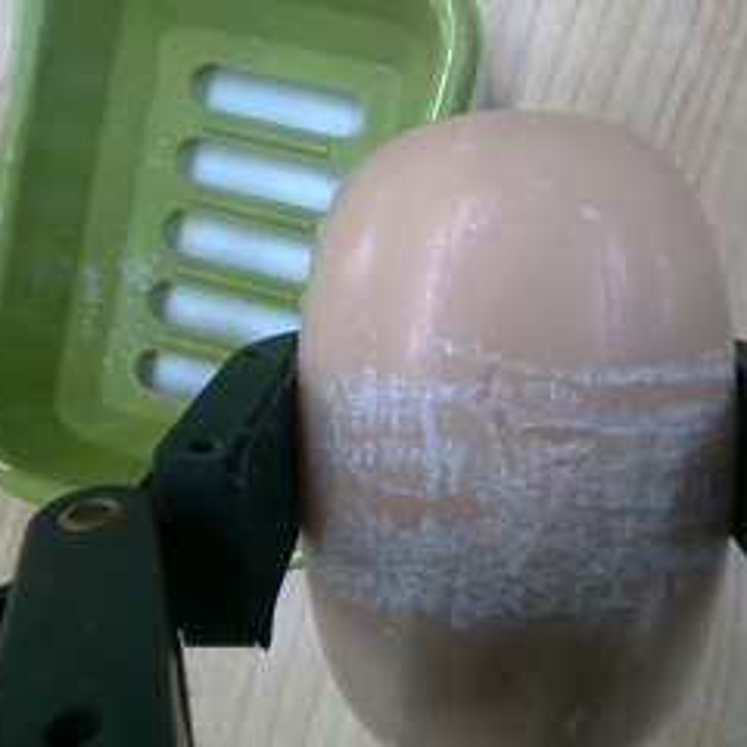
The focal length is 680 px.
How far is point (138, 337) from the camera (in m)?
0.161
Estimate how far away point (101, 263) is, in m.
0.156
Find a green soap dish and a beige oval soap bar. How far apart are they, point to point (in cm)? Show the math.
Green soap dish: at (203, 107), depth: about 15.4 cm
Beige oval soap bar: at (518, 396), depth: about 6.5 cm
Gap across the image: about 8.8 cm
Depth gap = 15.4 - 6.5 = 8.9 cm
Straight-line distance = sqrt(gap across the image^2 + depth gap^2) = sqrt(8.8^2 + 8.9^2) = 12.5 cm
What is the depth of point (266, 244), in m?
0.159
